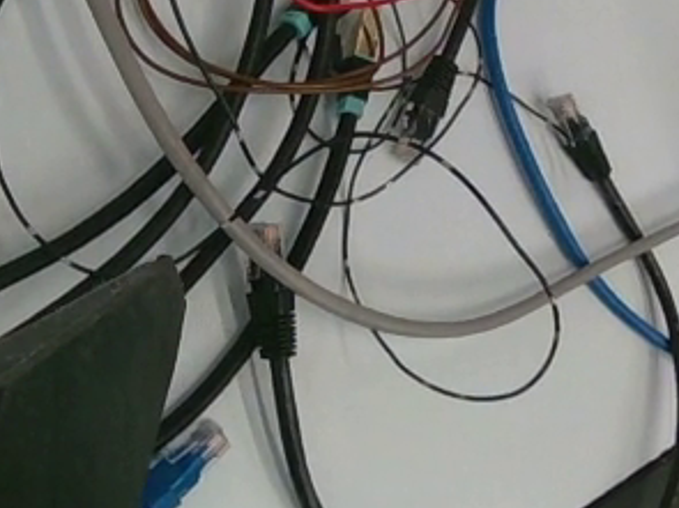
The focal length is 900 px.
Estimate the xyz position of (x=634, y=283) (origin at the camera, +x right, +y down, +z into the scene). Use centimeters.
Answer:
(13.5, 1.4, 40.2)

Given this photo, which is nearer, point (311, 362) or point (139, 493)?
point (139, 493)

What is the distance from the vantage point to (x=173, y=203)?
27.4cm

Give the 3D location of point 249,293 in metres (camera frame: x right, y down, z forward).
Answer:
(-0.028, 0.012, 0.293)

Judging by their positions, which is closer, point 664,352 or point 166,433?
point 166,433

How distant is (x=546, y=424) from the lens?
0.371 meters

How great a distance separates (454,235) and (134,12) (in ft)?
0.473

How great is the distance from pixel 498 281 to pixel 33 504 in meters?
0.275

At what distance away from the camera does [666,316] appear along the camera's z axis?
401mm

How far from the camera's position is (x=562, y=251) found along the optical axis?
0.380 m

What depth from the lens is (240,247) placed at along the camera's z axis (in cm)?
27.7

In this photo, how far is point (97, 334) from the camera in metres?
0.120

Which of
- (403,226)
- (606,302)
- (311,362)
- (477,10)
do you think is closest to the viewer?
(311,362)

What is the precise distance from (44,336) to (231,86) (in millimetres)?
186

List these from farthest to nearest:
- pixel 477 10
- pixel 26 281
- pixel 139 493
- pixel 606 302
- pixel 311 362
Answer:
pixel 606 302 > pixel 477 10 > pixel 311 362 > pixel 26 281 > pixel 139 493

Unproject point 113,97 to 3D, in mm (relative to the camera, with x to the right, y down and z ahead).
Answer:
(-69, -49, 285)

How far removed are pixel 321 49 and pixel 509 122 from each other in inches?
3.84

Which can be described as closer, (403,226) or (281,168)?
(281,168)

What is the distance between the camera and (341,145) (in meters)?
0.313

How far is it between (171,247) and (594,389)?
199 mm

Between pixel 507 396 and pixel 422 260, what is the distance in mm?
68

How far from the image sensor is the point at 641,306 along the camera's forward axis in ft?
1.324

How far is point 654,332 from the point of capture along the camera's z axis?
0.402 metres
